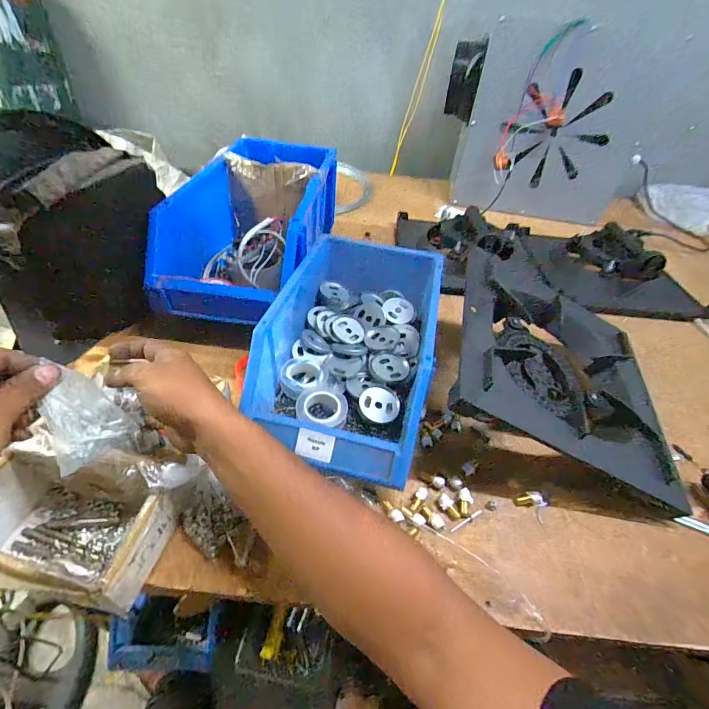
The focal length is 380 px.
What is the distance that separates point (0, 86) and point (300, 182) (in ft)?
3.670

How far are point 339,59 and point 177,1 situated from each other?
485 mm

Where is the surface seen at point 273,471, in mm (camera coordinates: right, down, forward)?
(-66, 95, 309)

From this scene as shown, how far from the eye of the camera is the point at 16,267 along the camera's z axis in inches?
18.26

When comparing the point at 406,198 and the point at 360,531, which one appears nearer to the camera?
the point at 360,531

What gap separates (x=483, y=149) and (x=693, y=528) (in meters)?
0.894

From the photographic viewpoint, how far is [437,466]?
44.3cm

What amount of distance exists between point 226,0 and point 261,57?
15.0 cm

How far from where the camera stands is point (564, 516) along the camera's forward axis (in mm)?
417

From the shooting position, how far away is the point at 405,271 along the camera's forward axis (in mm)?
612

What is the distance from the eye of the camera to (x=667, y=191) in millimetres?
1095

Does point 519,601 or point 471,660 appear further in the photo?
point 519,601

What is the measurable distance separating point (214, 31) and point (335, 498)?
141.4 cm

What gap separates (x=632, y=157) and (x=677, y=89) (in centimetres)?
15.1

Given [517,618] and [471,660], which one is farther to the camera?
[517,618]

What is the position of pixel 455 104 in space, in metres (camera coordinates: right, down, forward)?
(0.262, -0.647, 0.983)

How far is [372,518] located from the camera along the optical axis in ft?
0.998

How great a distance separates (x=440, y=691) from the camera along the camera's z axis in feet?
0.832

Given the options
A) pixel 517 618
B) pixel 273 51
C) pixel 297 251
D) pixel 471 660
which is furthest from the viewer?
pixel 273 51

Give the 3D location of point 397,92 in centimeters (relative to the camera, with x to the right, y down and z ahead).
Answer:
(12.6, -77.8, 112.6)

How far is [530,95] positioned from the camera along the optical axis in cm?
87.3

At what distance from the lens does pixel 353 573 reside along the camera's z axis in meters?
0.293

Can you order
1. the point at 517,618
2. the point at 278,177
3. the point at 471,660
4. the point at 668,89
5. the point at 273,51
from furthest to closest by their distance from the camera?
the point at 273,51
the point at 668,89
the point at 278,177
the point at 517,618
the point at 471,660
